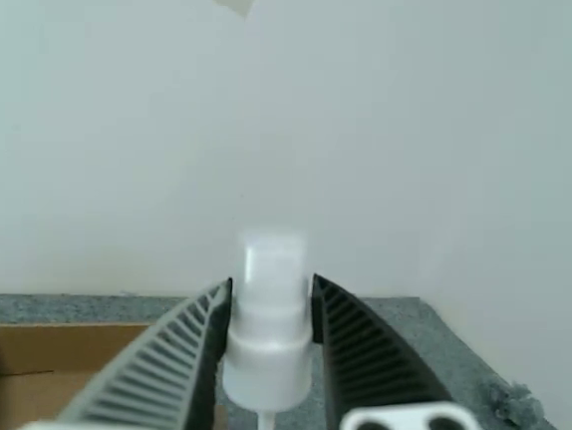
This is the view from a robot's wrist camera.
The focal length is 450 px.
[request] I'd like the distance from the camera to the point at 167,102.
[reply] 17.7 in
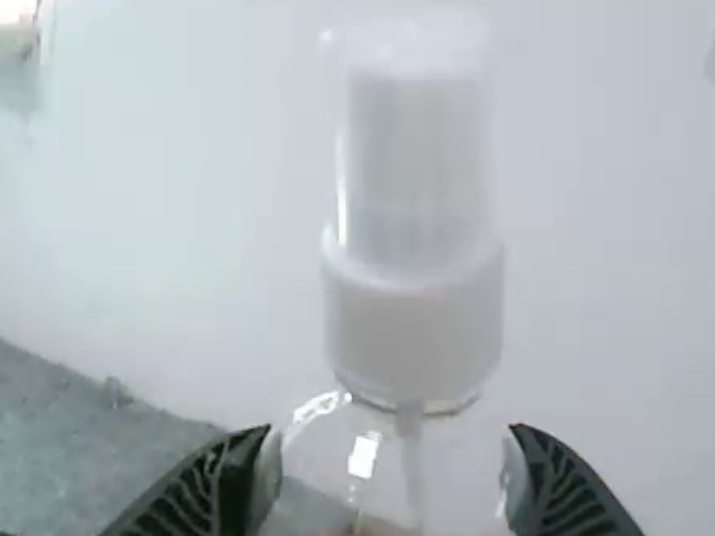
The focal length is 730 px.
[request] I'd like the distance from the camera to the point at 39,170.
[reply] 26.4 in
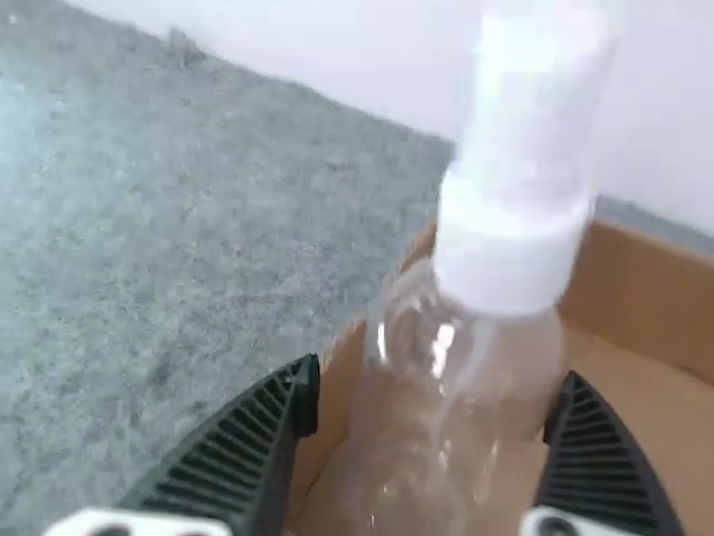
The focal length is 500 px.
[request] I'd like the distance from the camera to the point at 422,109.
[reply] 13.1 in
